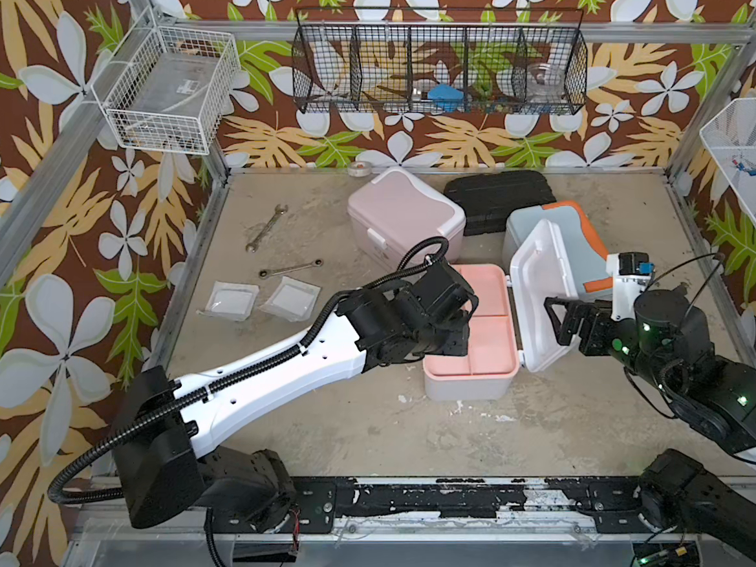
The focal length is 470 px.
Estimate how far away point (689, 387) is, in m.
0.517
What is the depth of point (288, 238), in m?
1.100
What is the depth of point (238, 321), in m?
0.960
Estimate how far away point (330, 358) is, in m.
0.488
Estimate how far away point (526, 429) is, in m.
0.840
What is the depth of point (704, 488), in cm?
63.1
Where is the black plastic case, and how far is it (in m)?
(485, 210), 0.982 m
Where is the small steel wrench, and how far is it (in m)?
(263, 275), 1.037 m
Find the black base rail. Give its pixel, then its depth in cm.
(315, 504), 76.0 cm
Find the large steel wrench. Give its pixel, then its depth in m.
(250, 247), 1.083 m
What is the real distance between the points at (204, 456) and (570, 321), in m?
0.449
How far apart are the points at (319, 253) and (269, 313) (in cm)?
17.5
